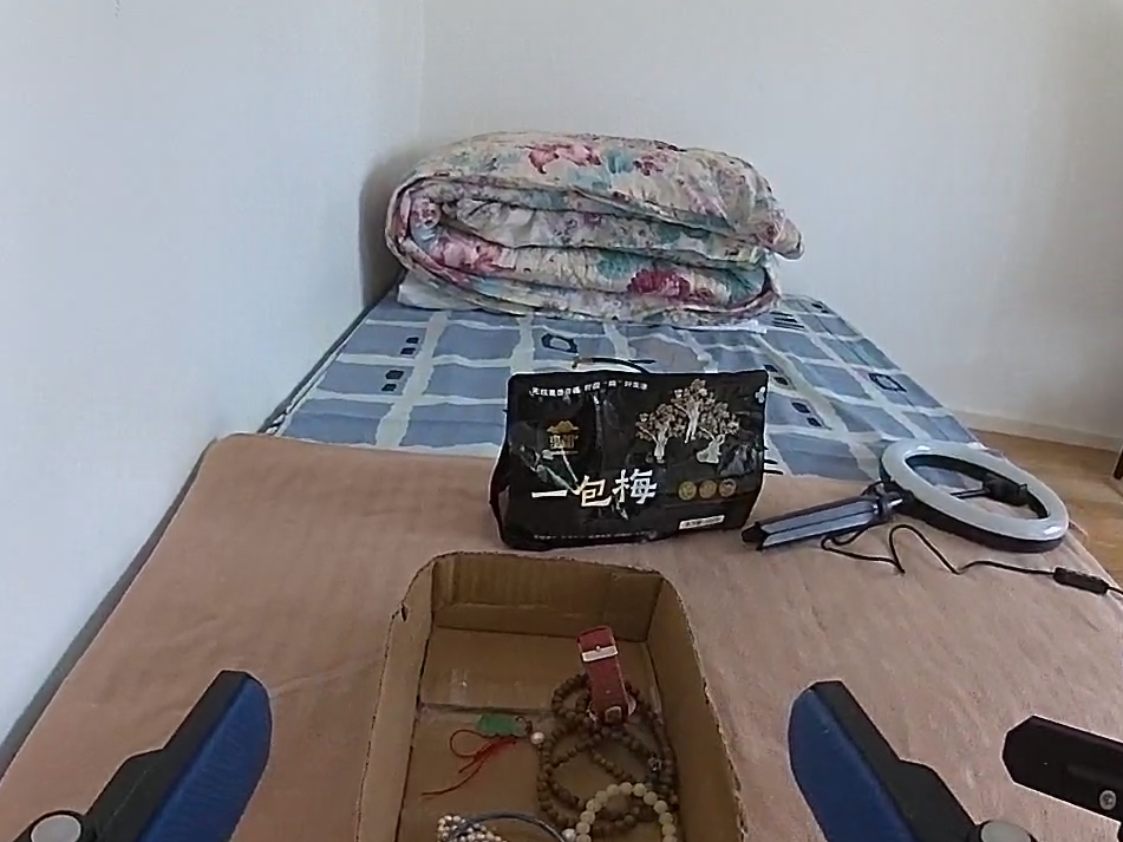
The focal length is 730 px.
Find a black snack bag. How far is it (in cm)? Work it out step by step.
Pixel: (608, 454)
Edge pixels: (628, 372), (629, 541)
Size in the image = √((629 - 628)² + (541 - 372)²) = 169 px
Real size ≈ 14.7 cm
Distance = focal length · real size / size in the image = 730 · 14.7 / 169 = 63.5 cm
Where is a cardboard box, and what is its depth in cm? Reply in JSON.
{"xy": [483, 630], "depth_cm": 50.7}
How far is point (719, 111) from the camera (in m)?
1.52
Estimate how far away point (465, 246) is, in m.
1.22
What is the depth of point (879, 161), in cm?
153.9
